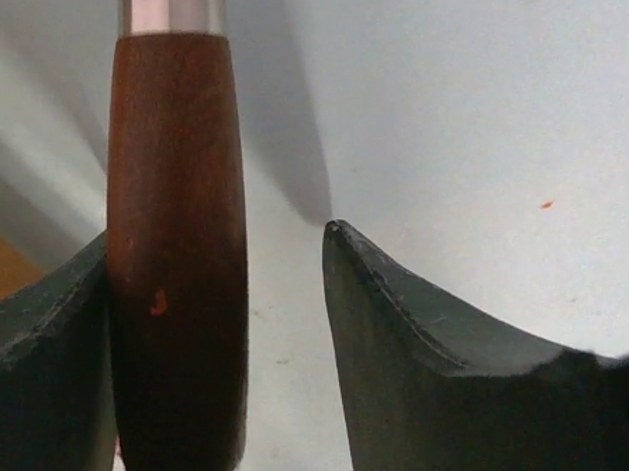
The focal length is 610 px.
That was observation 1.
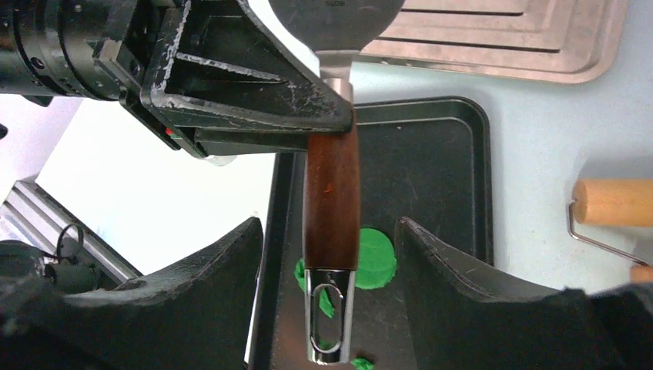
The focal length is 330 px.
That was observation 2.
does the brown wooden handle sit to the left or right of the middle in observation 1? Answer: left
